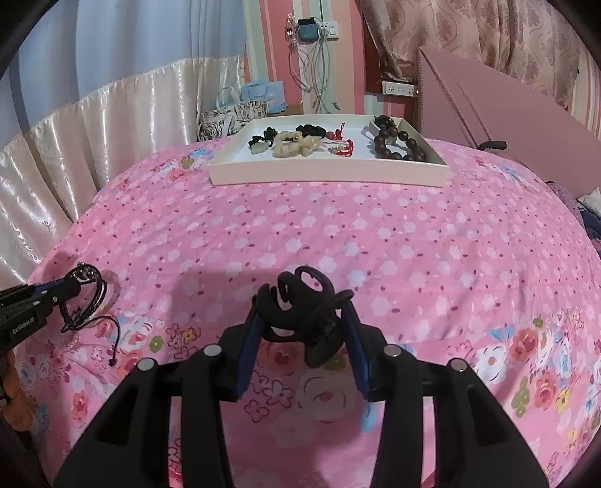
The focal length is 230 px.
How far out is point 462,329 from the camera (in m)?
0.13

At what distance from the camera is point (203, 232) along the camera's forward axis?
9.36 inches

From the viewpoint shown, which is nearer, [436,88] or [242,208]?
[242,208]

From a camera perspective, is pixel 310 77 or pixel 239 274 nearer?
pixel 239 274

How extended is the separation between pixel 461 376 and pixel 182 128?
0.72 meters

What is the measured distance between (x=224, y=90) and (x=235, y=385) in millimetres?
1215

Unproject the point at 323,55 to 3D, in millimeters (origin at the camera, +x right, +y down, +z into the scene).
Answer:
(99, -838, 758)

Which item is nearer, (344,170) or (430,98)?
(344,170)

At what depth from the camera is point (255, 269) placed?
0.19 meters

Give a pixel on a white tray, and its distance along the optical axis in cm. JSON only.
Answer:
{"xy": [322, 173], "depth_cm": 28.2}

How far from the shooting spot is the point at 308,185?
28.6 centimetres

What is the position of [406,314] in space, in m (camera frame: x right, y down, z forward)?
(0.076, 0.050, 0.152)

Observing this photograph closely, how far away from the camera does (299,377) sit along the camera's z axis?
128mm

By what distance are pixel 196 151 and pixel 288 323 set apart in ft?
1.33

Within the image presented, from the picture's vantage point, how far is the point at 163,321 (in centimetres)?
16.0

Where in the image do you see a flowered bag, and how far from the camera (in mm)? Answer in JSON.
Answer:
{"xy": [225, 116], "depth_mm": 639}

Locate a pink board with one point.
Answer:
(499,108)

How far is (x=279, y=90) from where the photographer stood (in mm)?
880

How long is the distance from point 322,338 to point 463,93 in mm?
1114

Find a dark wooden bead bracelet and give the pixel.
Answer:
[397, 145]

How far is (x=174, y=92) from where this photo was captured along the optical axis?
457 millimetres
